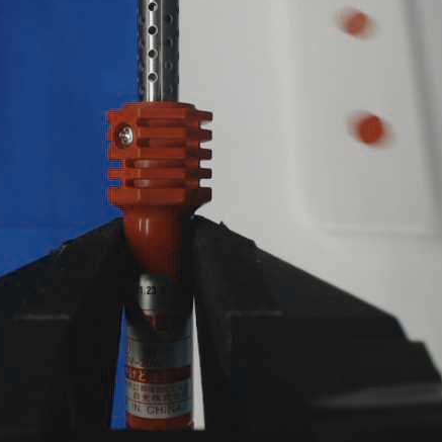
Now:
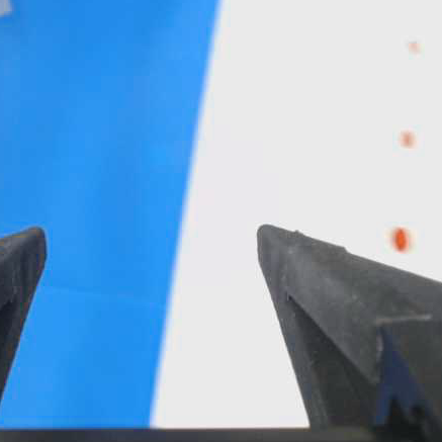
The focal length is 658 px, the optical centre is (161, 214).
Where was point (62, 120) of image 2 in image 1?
[4, 69]
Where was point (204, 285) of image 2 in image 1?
hidden
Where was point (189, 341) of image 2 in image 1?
hidden
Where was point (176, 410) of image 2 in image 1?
hidden
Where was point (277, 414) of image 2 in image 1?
hidden
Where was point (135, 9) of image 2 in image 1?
out of view
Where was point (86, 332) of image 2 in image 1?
hidden
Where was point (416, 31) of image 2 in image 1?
out of view
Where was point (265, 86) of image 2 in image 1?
[202, 0]
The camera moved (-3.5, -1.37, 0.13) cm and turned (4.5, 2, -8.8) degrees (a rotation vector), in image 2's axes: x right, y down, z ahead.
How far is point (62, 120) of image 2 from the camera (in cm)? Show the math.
In image 1: (4, 69)
Lens distortion: small
Without the rotation = (4, 69) rotated by (-4.5, -2, 8.8) degrees = (2, 97)
Shift in x = 2 - 62 = -60 px
Pixels from centre = 2 - 161 = -159 px
Depth = (focal length * move right - pixels from centre * move ahead) / shift = (658 * (-3.5) - (-159) * 0.13) / (-60) = (-2303 - (-20.67)) / (-60) = -2282.33 / (-60) = 38.0 cm
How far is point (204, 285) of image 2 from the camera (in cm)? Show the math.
In image 1: hidden, so can't triangulate
Estimated depth ~ 35.1 cm
